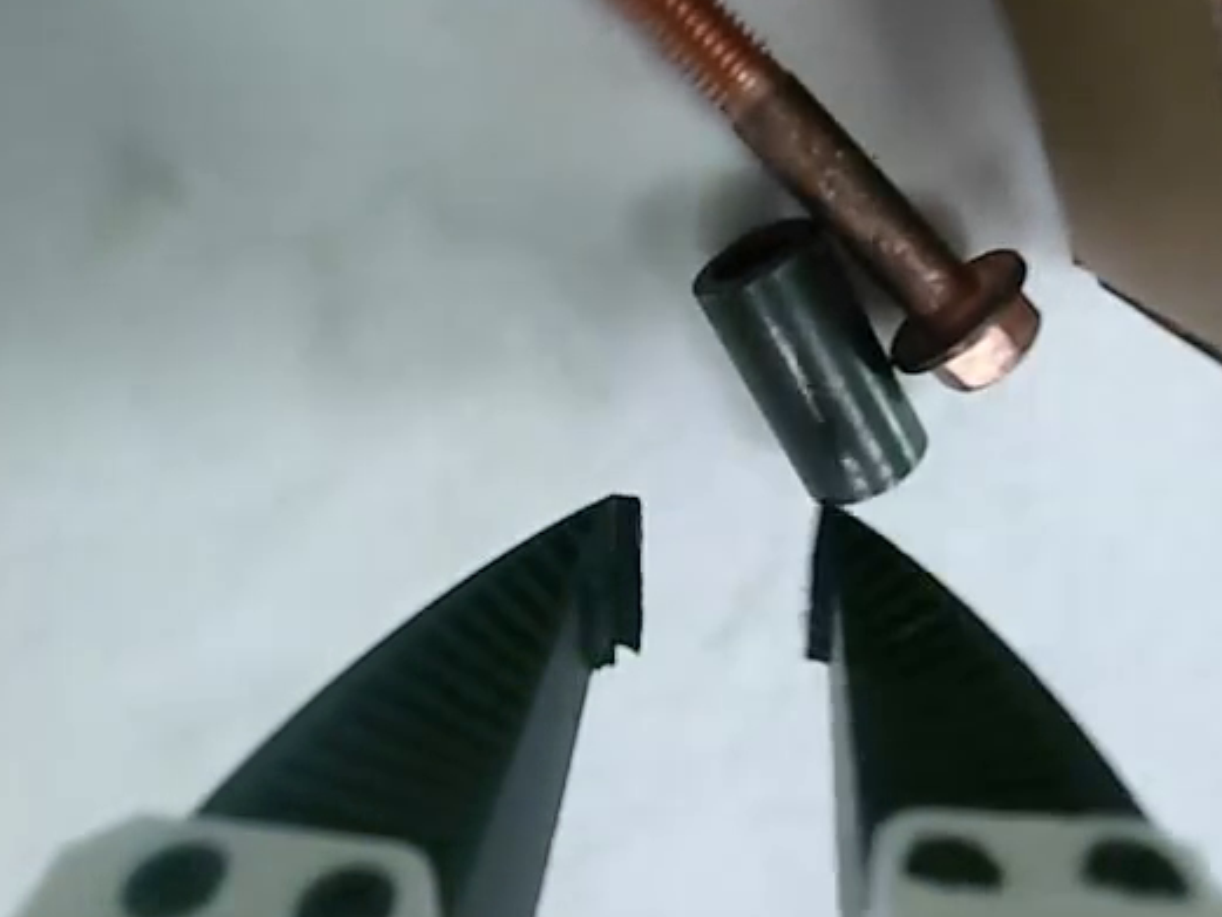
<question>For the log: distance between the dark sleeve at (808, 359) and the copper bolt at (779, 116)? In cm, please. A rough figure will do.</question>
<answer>about 3 centimetres</answer>
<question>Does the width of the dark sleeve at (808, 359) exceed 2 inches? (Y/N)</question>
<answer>N</answer>
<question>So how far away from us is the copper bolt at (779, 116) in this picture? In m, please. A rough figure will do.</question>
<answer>about 0.12 metres</answer>
